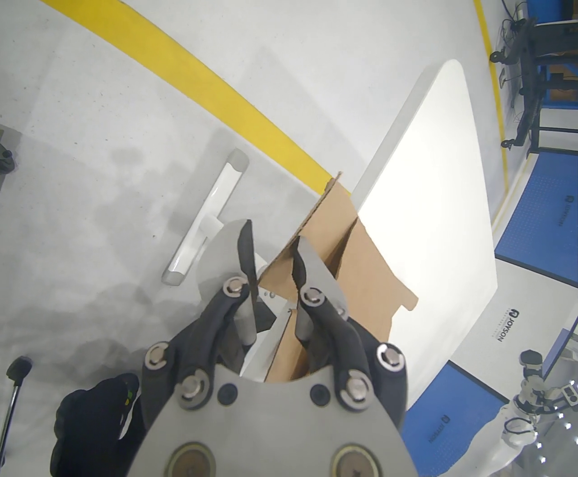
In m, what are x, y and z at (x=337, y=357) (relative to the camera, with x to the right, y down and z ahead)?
(0.019, 0.036, 0.066)

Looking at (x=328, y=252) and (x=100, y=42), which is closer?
(x=328, y=252)

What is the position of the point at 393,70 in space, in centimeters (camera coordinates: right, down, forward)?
(52.9, -77.3, 92.3)

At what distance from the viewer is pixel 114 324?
684mm

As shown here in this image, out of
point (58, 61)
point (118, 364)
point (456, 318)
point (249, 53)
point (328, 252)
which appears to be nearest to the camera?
point (328, 252)

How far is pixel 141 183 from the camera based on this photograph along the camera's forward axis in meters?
0.59

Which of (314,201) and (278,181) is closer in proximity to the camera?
(278,181)

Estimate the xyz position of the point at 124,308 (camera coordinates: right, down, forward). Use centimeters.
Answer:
(-49.5, 21.6, 68.5)

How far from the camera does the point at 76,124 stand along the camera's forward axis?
0.48m

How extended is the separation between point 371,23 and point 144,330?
1.44 m

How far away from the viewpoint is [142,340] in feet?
2.47

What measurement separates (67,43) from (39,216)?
0.41 meters

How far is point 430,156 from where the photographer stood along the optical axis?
18.8 centimetres

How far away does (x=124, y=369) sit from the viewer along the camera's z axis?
75.2 cm

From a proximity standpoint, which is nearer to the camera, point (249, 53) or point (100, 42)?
point (100, 42)

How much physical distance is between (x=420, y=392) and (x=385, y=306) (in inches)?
33.96

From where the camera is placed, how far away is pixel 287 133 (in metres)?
0.77

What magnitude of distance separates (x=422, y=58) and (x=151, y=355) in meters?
1.52

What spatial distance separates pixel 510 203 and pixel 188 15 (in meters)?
3.91

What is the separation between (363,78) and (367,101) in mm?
91

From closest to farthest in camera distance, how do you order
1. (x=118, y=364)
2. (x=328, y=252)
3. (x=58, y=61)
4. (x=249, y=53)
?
1. (x=328, y=252)
2. (x=58, y=61)
3. (x=249, y=53)
4. (x=118, y=364)

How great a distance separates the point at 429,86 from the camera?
0.516 ft

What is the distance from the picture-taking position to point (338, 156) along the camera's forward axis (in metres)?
0.93
